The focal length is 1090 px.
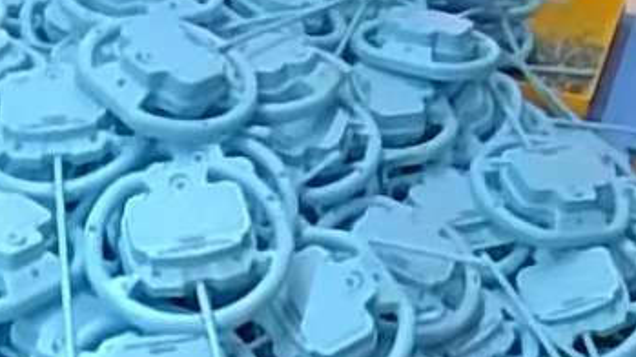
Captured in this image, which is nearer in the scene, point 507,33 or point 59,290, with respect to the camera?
point 59,290

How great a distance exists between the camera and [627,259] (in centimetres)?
72.9

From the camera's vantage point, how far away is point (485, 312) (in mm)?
690

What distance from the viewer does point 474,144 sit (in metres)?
0.794

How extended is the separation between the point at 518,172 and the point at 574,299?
3.59 inches

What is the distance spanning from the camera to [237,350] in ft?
1.793

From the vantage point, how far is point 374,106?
735 millimetres

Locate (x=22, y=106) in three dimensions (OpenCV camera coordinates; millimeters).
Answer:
(-167, -41, 609)

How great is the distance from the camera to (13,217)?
1.825ft

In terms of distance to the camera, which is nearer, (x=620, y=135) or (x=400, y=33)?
(x=400, y=33)

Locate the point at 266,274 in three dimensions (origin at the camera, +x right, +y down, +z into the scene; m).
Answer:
(-0.026, 0.048, 0.549)

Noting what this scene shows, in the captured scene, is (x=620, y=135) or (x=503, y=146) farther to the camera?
(x=620, y=135)

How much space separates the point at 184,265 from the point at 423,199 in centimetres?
21.9

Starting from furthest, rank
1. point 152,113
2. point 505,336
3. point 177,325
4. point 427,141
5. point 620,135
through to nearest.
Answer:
1. point 620,135
2. point 427,141
3. point 505,336
4. point 152,113
5. point 177,325

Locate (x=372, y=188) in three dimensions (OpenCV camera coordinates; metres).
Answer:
(0.035, 0.006, 0.704)

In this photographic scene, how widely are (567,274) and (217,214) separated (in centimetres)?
26.4

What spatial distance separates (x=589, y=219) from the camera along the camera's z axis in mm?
709

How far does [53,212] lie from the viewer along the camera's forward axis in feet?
1.922

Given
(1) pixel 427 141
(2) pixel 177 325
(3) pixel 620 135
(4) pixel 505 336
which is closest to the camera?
(2) pixel 177 325

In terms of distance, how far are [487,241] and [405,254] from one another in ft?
0.320

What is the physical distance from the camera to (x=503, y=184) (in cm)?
73.3

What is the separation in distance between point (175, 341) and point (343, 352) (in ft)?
0.316

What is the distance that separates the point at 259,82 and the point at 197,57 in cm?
5.7
